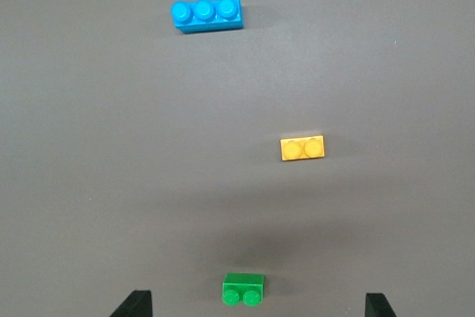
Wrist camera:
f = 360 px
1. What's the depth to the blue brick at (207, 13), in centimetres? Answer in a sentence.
From where the picture was taken, the blue brick at (207, 13) is about 48.5cm away.
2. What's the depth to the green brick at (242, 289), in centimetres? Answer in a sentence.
From where the picture was taken, the green brick at (242, 289) is about 56.0cm away.
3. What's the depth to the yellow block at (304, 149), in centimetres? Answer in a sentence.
From where the picture was taken, the yellow block at (304, 149) is about 52.8cm away.
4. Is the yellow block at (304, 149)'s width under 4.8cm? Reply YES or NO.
YES
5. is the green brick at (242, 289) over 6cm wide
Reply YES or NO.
NO
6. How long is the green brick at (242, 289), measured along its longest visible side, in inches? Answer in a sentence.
The overall length of the green brick at (242, 289) works out to 2.6in.
